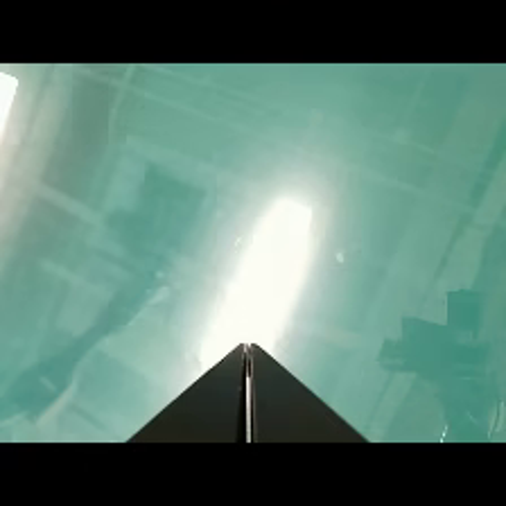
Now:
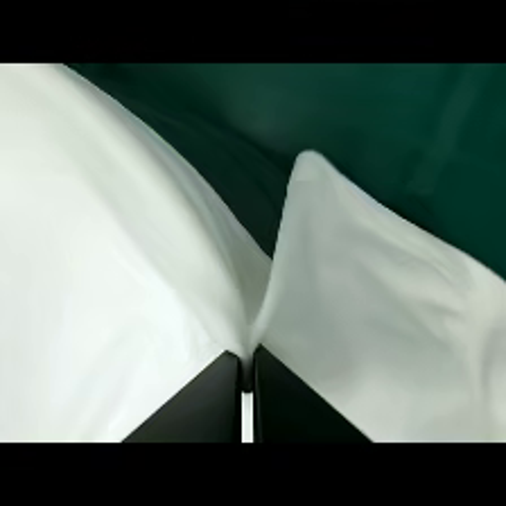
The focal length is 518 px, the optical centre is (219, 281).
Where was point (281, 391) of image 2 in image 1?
on the gripper
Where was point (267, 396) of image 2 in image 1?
on the gripper
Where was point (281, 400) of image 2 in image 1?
on the gripper
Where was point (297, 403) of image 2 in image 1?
on the gripper
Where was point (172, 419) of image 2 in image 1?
on the gripper
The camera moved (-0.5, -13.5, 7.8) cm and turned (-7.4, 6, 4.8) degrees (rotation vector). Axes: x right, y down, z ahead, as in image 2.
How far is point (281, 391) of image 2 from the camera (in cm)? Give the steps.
Same point in image 1: it moves with the camera, so can't triangulate
Depth by eye ≈ 12.7 cm
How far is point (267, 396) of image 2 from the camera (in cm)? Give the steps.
Same point in image 1: it moves with the camera, so can't triangulate
Depth by eye ≈ 12.7 cm
